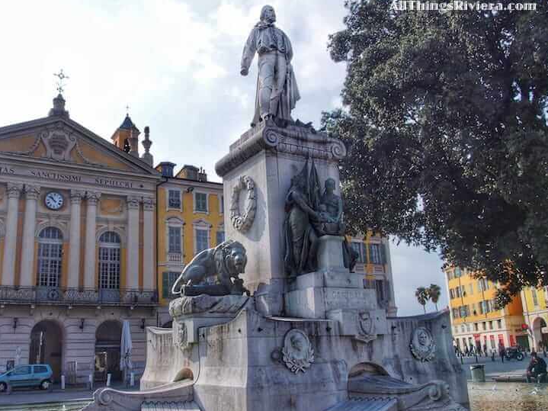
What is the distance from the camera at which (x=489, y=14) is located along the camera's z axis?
47.7ft

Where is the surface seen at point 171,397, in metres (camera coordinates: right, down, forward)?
(-1.32, 2.48, 7.19)

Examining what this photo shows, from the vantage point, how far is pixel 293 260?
27.2ft

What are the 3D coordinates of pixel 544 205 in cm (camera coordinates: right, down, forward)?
(632, 0, 1304)

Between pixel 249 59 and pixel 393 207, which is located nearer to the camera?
pixel 249 59

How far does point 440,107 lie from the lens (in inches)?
588

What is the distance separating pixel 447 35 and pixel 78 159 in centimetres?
3153

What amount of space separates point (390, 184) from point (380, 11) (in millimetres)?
5647

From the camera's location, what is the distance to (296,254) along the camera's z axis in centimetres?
827

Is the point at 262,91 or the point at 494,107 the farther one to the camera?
the point at 494,107

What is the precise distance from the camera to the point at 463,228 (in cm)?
1542

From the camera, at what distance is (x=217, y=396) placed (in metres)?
6.75

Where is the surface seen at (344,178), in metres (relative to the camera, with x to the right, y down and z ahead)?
(2.24, -0.87, 17.64)

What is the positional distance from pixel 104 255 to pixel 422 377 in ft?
115

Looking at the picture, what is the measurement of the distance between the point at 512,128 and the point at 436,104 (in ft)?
7.19

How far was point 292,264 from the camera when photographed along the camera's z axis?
8.30 meters

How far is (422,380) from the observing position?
7.84 metres

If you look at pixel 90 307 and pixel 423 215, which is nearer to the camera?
pixel 423 215

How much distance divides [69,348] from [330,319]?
109 feet

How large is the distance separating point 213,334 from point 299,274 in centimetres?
170

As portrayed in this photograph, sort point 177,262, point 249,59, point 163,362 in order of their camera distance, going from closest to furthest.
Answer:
1. point 163,362
2. point 249,59
3. point 177,262

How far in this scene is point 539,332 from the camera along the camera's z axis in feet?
207

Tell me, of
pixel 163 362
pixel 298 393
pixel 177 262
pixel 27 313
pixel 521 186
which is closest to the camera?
pixel 298 393
